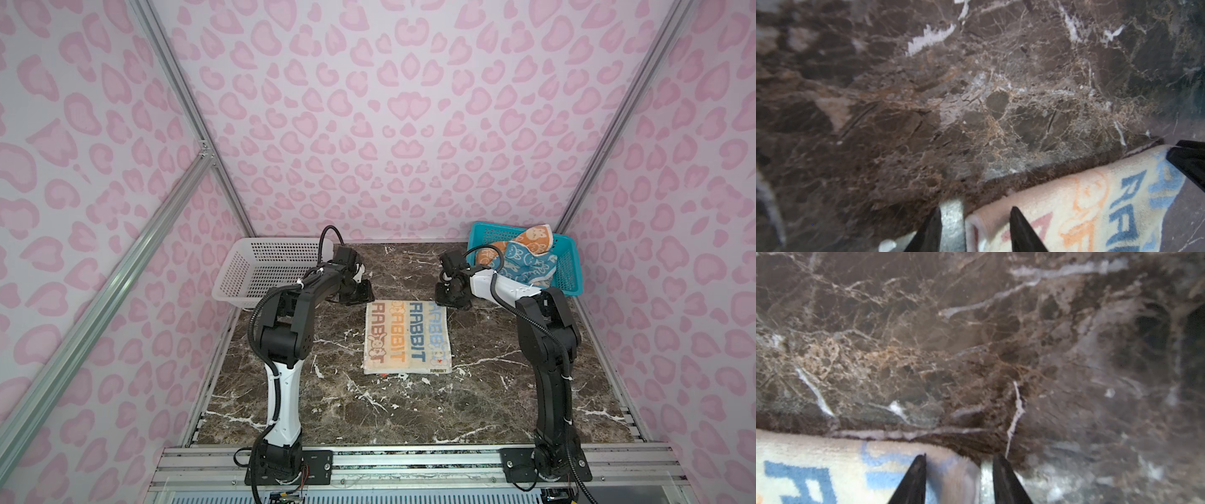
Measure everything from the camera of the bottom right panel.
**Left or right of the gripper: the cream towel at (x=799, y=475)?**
To grasp the cream towel at (x=799, y=475), the jaws have to slide left.

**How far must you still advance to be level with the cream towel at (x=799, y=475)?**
Moving straight along its axis, the tool tip reaches the level of the cream towel at (x=799, y=475) after 0.8 cm.

